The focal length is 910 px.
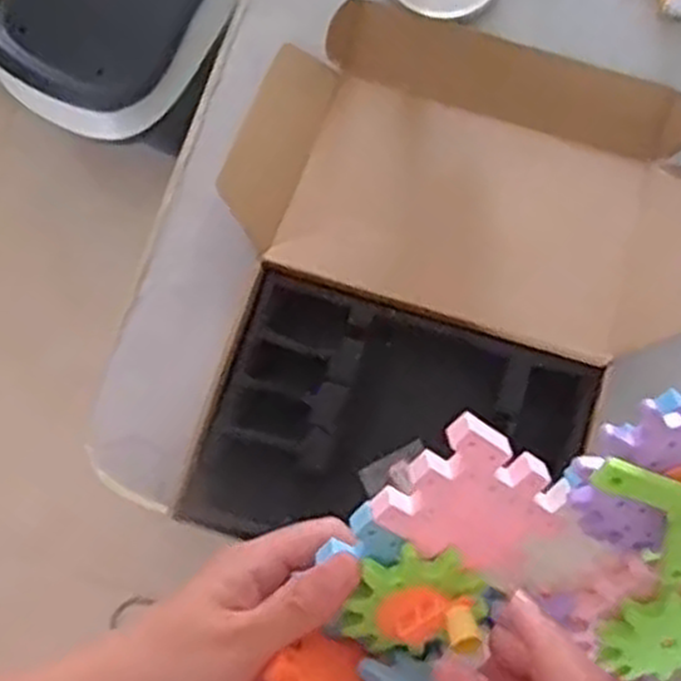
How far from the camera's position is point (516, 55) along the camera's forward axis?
954 mm

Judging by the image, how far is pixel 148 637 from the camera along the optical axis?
1.108 feet

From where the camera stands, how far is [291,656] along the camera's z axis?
0.34 metres

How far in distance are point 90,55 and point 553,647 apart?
44.94 inches

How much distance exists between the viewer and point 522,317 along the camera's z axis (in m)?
0.90

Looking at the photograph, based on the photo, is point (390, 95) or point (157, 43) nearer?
point (390, 95)

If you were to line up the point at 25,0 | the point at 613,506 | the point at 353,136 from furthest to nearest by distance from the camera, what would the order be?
the point at 25,0 > the point at 353,136 > the point at 613,506

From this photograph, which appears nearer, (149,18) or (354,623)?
(354,623)

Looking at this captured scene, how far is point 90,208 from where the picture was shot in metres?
1.42

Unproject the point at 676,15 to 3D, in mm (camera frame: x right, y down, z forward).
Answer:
(373, -360, 985)

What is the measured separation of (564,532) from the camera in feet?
1.13

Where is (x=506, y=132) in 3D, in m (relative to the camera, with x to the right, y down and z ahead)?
(0.182, -0.227, 0.985)

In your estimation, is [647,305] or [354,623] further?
[647,305]

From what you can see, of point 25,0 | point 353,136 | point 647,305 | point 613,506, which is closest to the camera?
point 613,506

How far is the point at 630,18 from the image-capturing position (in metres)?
1.02

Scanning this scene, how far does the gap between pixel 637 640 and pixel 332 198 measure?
650mm

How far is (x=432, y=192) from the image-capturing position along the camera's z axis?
37.60 inches

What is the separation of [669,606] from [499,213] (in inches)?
25.77

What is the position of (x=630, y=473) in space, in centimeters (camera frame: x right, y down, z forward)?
(9.9, 4.5, 30.2)

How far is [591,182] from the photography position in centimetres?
95.5

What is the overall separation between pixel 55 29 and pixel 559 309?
0.79 metres

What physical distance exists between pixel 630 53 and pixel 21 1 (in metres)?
0.78

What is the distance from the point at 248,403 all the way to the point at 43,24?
2.188 ft
